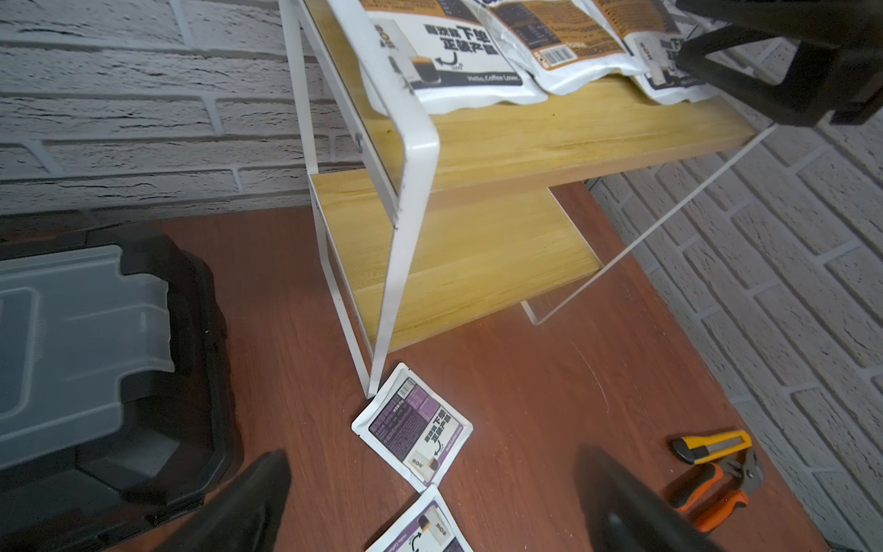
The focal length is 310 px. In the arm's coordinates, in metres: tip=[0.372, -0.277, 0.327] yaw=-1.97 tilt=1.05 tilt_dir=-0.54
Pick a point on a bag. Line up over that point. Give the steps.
Bag: pixel (556, 37)
Going straight down, the gripper lands at: (370, 482)
Offset right in the picture ≈ 0.060 m
Offset up in the picture ≈ 0.197 m
Picture right, in the arm's axes = (cos(yaw), sin(yaw)) = (cos(-1.97), sin(-1.97)) = (-0.389, -0.921)
Picture up, in the arm's axes = (-sin(yaw), cos(yaw)) = (0.921, -0.389)
Move = offset right × picture right + offset up × picture up = 0.060 × (-0.389, -0.921) + 0.197 × (0.921, -0.389) = (0.158, -0.132) m
Target = tip + move = (0.372, -0.277) + (0.158, -0.132) = (0.530, -0.409) m
Distance to move = √(0.158² + (-0.132)²) = 0.206 m
Lined up before moving (within 0.02 m)? 0.206 ≥ 0.02, so no
